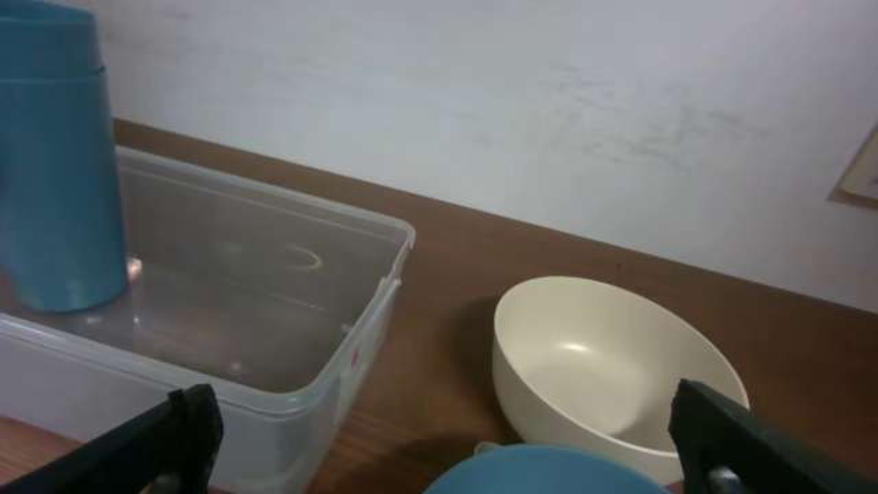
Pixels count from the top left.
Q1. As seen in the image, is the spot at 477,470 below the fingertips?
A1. yes

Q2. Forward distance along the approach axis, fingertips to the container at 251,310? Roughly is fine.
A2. 24 centimetres

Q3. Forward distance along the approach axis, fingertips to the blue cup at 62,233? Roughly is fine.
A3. 20 centimetres

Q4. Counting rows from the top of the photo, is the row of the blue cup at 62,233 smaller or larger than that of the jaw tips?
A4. smaller

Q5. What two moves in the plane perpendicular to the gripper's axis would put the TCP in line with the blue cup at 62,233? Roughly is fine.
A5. 25 centimetres to the left; 4 centimetres down

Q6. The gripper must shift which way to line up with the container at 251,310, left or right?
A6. left

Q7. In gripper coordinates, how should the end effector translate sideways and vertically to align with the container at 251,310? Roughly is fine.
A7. 15 centimetres to the left; 13 centimetres down

